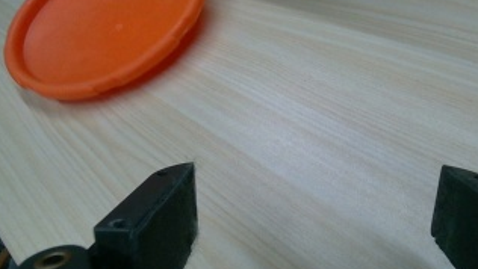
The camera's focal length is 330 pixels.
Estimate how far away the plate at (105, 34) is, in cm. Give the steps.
Physical size ~ 13.2 cm
Edges: (6, 38), (192, 38)
Size in pixels = 192 - 6 = 186 px
Depth = focal length * physical size / size in pixels = 330 * 13.2 / 186 = 23.4 cm
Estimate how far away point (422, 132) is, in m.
0.146
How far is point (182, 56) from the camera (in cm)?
21.3
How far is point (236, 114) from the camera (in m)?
0.176
